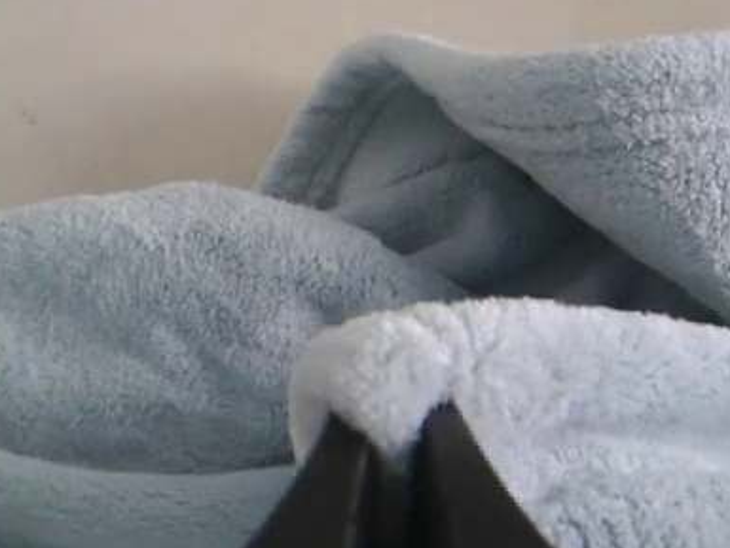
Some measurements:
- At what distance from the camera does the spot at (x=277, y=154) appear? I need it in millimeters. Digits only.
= 290
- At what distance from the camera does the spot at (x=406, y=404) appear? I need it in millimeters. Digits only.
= 109
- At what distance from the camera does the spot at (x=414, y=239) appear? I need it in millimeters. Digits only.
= 272
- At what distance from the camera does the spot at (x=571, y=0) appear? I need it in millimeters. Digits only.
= 314
